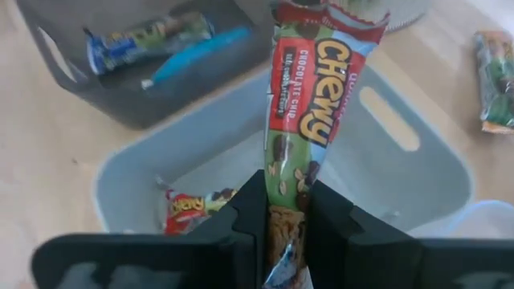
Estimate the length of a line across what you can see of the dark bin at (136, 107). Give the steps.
Physical size ≈ 17.3 cm
Edges: (46, 64), (257, 64)
Size in the image = 257 − 46 = 211 px
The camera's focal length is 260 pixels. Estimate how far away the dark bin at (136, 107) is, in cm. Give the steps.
Depth = focal length × physical size ÷ size in the image = 260 × 17.3 ÷ 211 = 21.3 cm
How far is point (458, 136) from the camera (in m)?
0.247
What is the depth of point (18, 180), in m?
0.225
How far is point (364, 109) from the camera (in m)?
0.202
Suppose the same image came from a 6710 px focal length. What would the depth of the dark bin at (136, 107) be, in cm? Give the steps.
Depth = focal length × physical size ÷ size in the image = 6710 × 17.3 ÷ 211 = 550.2 cm
